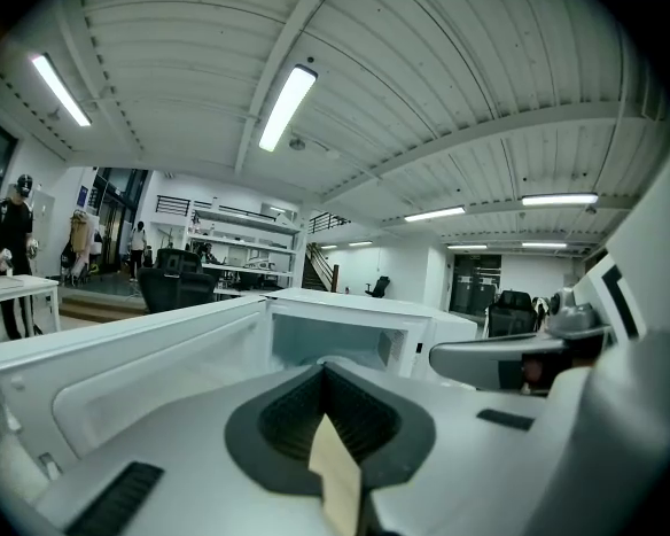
[INFO] camera-to-spot at x=452, y=203 distance (feet): 10.9
[INFO] Distance (the spot at x=197, y=318, the spot at x=295, y=263) (feet): 11.2
[INFO] straight-line distance the spot at x=452, y=203 to the spot at x=327, y=255 (feet): 17.2
[INFO] distance from the spot at x=457, y=216 to the spot at x=342, y=238 (feet): 11.8
[INFO] the spot at x=327, y=255 z distance from camera (feet): 25.0
[INFO] the spot at x=439, y=286 depth estimate (feet): 17.9
